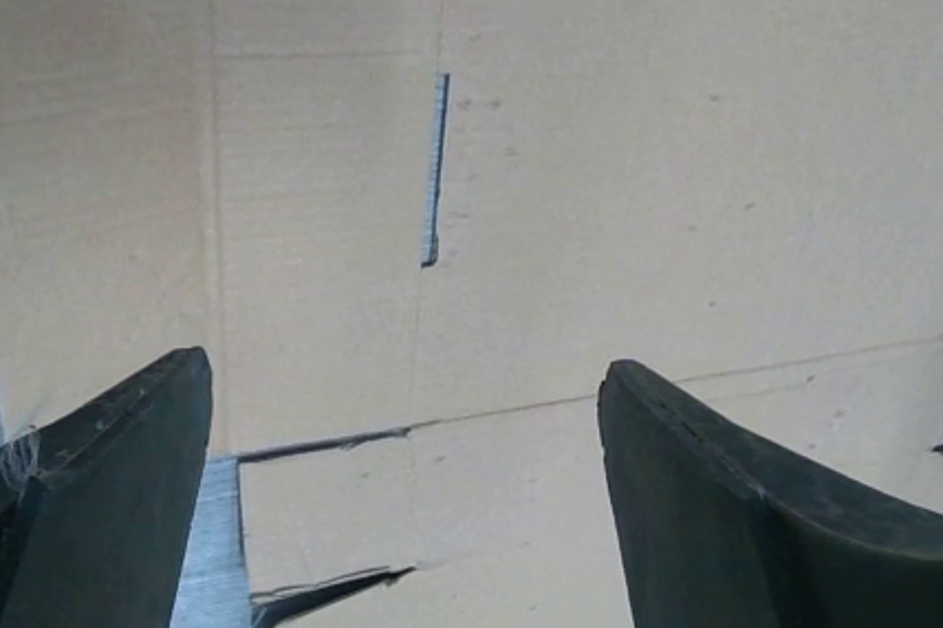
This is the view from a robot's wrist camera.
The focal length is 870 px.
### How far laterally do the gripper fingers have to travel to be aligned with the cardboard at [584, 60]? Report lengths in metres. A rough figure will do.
It comes to 0.05 metres right.

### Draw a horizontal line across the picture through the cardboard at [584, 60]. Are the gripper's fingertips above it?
No.

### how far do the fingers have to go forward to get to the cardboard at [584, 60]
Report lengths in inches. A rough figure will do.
About 5 inches along the axis.

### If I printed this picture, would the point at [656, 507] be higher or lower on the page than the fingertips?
The point at [656, 507] is lower in the picture.

